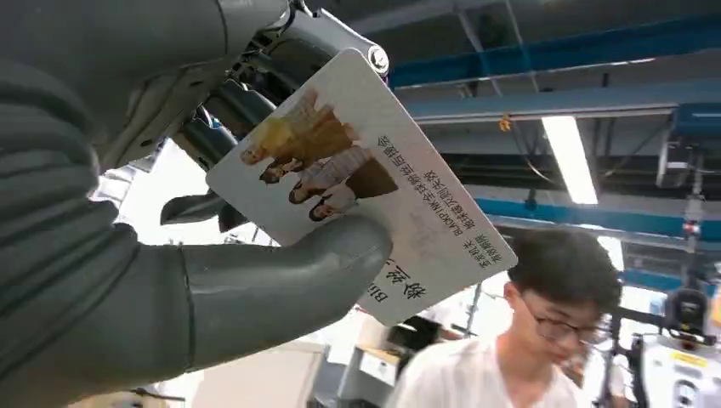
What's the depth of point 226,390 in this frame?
47.3 centimeters
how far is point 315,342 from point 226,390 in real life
14.0 centimeters
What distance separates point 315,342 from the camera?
56.2 centimeters
